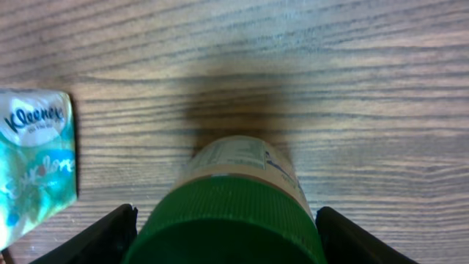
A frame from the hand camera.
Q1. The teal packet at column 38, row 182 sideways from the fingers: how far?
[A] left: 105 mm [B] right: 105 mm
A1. A

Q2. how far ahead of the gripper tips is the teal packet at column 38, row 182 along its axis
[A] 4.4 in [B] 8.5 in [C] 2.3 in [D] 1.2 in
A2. D

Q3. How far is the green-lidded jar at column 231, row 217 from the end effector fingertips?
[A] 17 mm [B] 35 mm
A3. B

